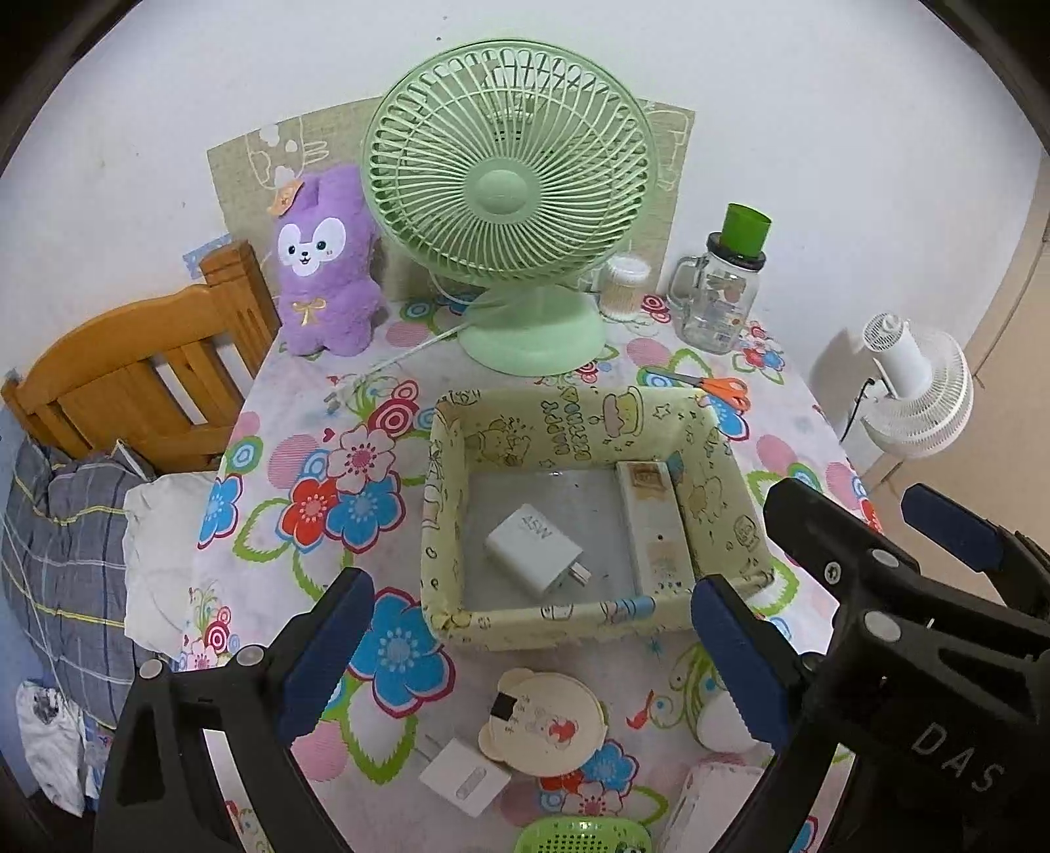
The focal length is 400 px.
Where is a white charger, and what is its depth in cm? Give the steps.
Pixel: (535, 548)
Edges: (517, 580), (562, 532)
Size in pixels = √((562 - 517)² + (580 - 532)²) = 66 px
Actual size ≈ 4.6 cm
Depth = focal length × actual size / size in pixels = 400 × 4.6 / 66 = 27.9 cm
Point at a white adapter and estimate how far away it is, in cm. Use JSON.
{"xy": [463, 778], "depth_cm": 18.8}
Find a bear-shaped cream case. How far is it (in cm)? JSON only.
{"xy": [545, 722], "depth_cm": 22.2}
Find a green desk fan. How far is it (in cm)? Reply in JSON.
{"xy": [509, 204], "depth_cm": 23.3}
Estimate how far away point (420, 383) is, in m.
0.415
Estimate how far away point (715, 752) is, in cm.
21.4
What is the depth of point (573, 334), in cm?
44.2
